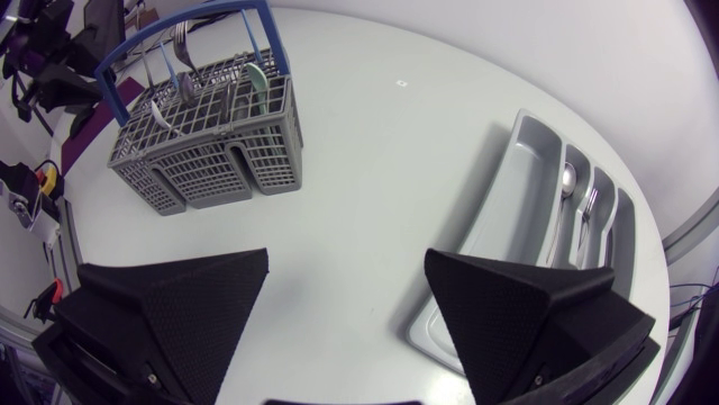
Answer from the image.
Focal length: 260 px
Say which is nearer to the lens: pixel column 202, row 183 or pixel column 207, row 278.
Pixel column 207, row 278.
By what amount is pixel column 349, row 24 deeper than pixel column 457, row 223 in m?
~0.323 m.
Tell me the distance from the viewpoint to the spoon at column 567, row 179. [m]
~0.283 m.
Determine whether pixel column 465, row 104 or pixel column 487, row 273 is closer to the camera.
Pixel column 487, row 273.
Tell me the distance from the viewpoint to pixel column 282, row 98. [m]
~0.222 m.
